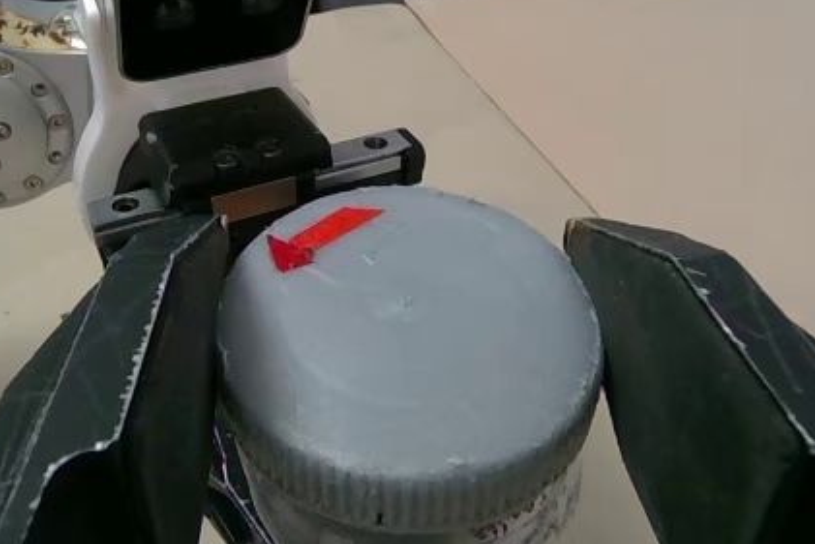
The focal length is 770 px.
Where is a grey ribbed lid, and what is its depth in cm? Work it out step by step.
Location: (413, 374)
Opposite edges: (223, 360), (601, 360)
Span in the image = 601 - 223 = 378 px
Physical span ≈ 4.2 cm
Distance = focal length * physical span / span in the image = 770 * 4.2 / 378 = 8.6 cm
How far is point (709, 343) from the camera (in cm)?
6.9
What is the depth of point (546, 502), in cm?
8.2
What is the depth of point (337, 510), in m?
0.075
